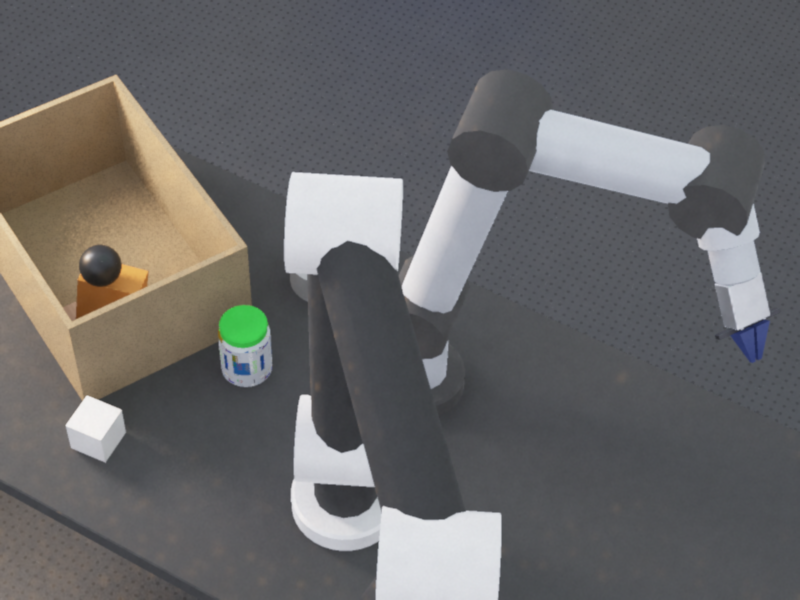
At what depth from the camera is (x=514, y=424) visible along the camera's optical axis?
2258 mm

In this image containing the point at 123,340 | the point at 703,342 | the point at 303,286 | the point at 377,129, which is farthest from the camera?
the point at 377,129

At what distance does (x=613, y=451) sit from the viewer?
7.329 ft

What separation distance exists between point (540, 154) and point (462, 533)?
47.1 cm

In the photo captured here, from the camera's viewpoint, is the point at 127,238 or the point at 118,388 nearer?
the point at 118,388

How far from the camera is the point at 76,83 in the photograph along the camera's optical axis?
11.792 ft

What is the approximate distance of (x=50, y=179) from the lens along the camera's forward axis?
2.474 meters

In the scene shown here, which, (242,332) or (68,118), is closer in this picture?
(242,332)

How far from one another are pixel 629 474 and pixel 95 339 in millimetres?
721

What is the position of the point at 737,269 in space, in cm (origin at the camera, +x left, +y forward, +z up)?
(-39.4, 195.9, 3.6)

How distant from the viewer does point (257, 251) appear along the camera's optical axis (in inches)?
95.90

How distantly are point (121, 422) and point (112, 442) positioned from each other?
29 millimetres

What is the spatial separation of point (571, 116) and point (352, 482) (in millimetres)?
518

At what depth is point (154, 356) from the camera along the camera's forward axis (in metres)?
2.273

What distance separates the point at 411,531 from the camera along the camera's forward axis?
1597 millimetres

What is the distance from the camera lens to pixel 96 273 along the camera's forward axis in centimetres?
221.3

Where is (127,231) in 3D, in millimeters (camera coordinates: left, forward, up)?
(398, 2451, 100)
